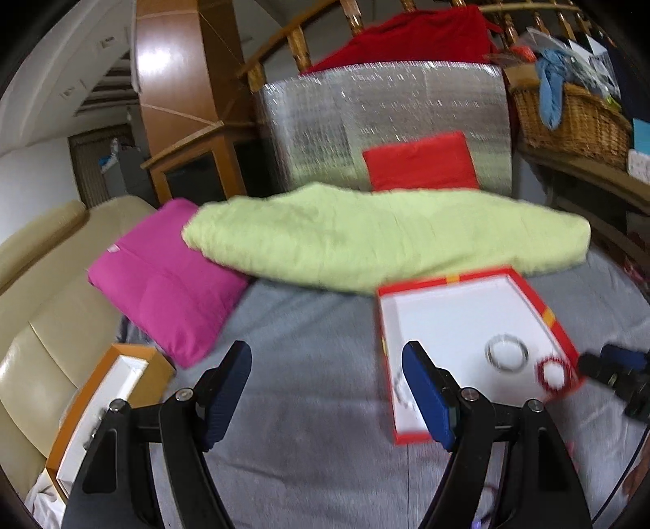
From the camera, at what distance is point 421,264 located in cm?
41.4

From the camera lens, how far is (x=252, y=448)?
0.789 feet

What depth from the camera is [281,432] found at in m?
0.255

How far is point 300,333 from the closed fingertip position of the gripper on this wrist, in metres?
0.278

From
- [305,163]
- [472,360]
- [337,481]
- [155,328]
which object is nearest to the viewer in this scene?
[337,481]

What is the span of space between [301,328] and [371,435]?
21.7cm

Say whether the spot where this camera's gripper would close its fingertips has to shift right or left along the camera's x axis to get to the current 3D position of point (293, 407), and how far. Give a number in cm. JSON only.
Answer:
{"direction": "left", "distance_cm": 3.9}

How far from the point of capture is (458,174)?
0.741 metres

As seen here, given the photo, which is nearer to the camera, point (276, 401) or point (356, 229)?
point (276, 401)

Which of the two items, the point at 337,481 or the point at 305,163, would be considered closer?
the point at 337,481

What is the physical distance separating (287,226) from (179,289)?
0.242m

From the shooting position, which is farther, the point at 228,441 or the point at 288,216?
the point at 288,216

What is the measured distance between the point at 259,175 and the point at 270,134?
0.586 ft

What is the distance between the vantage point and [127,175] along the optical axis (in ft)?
8.927

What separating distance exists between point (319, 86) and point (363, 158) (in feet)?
1.114

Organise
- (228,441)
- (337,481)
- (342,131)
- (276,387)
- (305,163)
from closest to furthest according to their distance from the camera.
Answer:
(337,481) → (228,441) → (276,387) → (342,131) → (305,163)

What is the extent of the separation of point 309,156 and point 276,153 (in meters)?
0.135

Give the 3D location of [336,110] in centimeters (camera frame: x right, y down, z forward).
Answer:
(4.7, -64.3, 79.1)

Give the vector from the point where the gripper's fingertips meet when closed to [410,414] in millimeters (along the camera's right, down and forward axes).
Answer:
(96, 116, 108)

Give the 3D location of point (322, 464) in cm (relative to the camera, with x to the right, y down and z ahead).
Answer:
(-0.2, 19.7, 21.3)

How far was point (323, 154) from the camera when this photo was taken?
2.982ft

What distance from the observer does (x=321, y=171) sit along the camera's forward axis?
0.953 m

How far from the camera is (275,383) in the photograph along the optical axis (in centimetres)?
32.2

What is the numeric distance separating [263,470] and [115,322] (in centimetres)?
50.7

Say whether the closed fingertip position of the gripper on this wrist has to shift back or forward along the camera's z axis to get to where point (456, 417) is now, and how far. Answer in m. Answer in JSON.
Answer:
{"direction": "back", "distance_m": 0.066}

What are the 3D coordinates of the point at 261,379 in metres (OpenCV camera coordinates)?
(-0.091, 0.144, 0.332)

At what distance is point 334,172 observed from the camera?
3.108 feet
